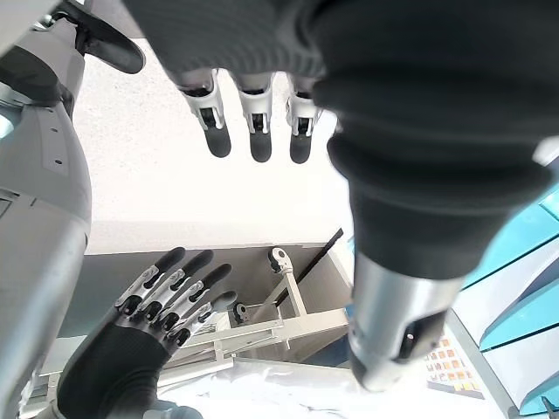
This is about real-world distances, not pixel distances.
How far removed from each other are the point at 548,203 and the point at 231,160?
2.708 ft

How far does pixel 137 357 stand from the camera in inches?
7.12

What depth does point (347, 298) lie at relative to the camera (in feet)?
5.325

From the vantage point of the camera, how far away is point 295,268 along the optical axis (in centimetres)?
175.1

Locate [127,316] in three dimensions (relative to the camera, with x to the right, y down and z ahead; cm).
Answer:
(-9.6, 5.7, 18.1)

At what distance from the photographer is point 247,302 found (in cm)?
189.0

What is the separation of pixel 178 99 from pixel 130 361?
2.490 ft

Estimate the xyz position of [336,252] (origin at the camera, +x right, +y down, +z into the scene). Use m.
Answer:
(0.395, 0.135, 1.682)

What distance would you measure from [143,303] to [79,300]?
1455 millimetres

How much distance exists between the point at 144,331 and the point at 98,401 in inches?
1.76

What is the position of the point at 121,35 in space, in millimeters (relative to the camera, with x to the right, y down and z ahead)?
(-317, -411, 580)

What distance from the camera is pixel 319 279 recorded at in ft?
5.916

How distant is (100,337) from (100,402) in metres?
0.038

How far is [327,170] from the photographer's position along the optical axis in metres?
1.130

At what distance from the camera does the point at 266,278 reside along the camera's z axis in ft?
5.664

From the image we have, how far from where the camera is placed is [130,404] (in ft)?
0.553

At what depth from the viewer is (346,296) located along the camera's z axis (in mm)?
1629
